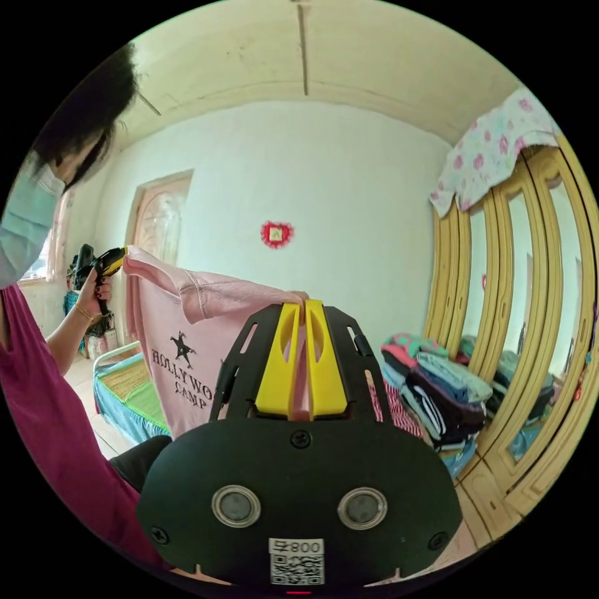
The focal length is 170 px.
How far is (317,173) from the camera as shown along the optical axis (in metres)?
1.863

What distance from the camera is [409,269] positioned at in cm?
197.0

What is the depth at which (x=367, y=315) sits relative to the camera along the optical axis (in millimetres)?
2072

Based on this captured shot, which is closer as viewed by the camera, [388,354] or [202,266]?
[388,354]

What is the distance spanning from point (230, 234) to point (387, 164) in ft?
7.748

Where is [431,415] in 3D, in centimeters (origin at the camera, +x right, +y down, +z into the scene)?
(88.5, 75.4, 85.2)

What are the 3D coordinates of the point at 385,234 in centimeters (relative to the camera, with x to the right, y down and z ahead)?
(104.4, -87.4, 192.7)

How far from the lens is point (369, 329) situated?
2.090 meters

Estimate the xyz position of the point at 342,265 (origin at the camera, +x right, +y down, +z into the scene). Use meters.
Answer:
(0.489, -0.468, 2.015)

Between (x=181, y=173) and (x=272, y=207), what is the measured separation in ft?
6.302

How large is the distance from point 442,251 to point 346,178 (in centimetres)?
153.7

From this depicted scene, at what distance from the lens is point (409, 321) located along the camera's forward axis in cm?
205.8

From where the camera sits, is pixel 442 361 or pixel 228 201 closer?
pixel 442 361

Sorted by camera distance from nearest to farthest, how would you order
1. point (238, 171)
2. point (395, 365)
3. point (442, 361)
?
point (442, 361) → point (395, 365) → point (238, 171)

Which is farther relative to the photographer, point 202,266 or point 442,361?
point 202,266

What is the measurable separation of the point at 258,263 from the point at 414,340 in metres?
1.906

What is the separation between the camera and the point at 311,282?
2073 mm

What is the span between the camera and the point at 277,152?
6.063 feet

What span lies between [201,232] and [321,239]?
1664 millimetres

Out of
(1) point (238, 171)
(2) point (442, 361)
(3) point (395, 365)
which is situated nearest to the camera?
(2) point (442, 361)

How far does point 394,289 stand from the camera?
201.3 centimetres

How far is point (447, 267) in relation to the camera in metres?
1.651

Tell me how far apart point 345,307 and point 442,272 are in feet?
4.415
